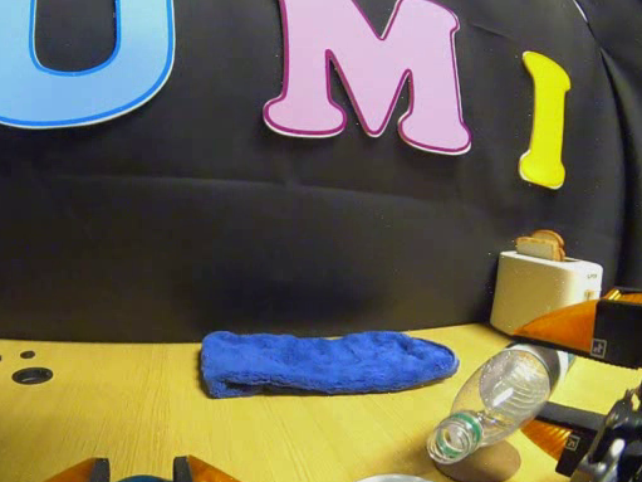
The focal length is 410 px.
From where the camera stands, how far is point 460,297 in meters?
0.64

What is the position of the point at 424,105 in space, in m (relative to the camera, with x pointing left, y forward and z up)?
(-0.164, 0.522, 0.206)

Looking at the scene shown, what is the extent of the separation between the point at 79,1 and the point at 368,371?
58.2 centimetres

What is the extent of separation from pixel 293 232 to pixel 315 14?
0.32 meters

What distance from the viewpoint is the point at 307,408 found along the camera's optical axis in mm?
380

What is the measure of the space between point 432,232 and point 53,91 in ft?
1.73

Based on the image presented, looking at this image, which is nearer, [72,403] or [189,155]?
[72,403]

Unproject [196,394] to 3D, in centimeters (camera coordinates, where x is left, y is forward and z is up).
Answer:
(11.9, 37.5, -18.3)

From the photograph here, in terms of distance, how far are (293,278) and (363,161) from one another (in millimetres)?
192

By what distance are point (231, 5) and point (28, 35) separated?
0.790ft

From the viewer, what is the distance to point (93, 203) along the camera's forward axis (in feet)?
1.29

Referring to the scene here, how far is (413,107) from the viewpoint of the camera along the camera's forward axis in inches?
20.38

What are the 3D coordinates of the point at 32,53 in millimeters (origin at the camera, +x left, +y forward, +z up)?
(275, 303, 246)

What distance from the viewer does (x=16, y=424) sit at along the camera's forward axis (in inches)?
9.41

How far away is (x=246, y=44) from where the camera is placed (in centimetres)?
42.1

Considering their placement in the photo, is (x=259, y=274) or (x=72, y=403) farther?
(x=259, y=274)

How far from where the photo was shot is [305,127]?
1.537 feet

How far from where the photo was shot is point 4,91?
0.30 metres

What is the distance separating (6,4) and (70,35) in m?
0.10

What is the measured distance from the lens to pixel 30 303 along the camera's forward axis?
0.40 meters
